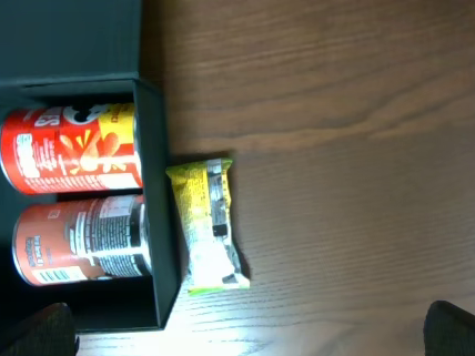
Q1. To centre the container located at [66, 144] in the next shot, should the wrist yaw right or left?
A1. left

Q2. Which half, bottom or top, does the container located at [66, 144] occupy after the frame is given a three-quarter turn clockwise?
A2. bottom

